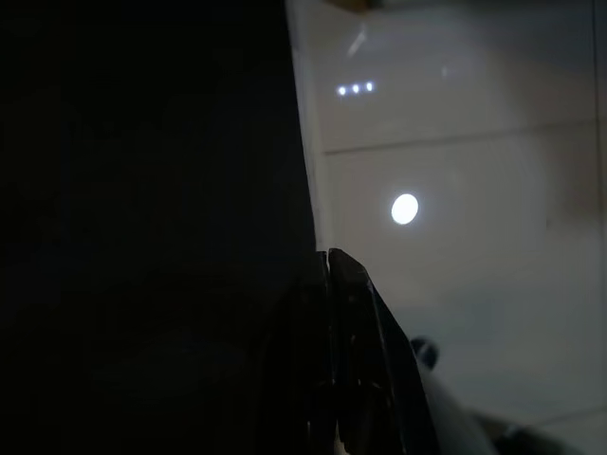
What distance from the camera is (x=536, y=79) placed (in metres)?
0.791

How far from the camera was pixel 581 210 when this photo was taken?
0.798 m

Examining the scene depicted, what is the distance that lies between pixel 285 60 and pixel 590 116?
66.0 cm

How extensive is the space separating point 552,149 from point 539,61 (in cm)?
18.6

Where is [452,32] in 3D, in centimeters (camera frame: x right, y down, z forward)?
(29.1, -38.1, 75.9)

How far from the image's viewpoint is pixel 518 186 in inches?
30.47

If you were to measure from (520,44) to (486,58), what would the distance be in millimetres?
87

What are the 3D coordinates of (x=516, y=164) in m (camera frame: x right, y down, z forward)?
(0.426, -0.122, 0.775)

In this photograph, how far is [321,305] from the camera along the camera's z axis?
0.080 metres

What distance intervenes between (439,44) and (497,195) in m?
0.321

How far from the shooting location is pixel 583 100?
0.805m

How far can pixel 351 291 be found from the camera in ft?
0.267

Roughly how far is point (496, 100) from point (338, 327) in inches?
33.05

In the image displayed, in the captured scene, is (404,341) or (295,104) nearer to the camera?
(404,341)

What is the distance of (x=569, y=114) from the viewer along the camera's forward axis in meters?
0.800

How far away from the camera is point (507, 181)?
77.1 cm

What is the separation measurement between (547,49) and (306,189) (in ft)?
1.991

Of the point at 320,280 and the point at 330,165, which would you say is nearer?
the point at 320,280

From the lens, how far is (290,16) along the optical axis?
0.629 metres

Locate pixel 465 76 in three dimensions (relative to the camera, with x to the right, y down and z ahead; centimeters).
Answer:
(31.5, -29.5, 76.0)
